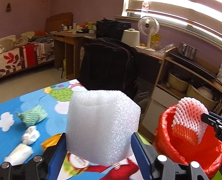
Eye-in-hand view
<question>How far would I have to move to get from the bed at (3, 62) to the white foam block at (102, 125) in a straight line?</question>
<answer>It's about 2.167 meters.</answer>
<question>What's the camera depth reading for the black backpack at (108, 68)?</question>
<answer>0.870 meters.</answer>
<question>how far behind the green patterned pouch at (32, 115), depth-wise, is the spot at (91, 87)?</question>
<answer>The gap is 0.745 meters.</answer>
<question>At what distance from the camera does the spot at (65, 15) appear?</question>
<answer>1.878 meters, roughly.</answer>
<question>Say how much deeper the crumpled tissue at (30, 137) sits than the white packet at (19, 154).</question>
<answer>0.042 meters, approximately.</answer>
<question>Can you estimate how far the crumpled tissue at (30, 137) is from the white packet at (19, 154)?</question>
<answer>I get 0.049 meters.</answer>
<question>Is the white foam block at (102, 125) farther from the camera than the bed at (3, 62)?</question>
<answer>No</answer>
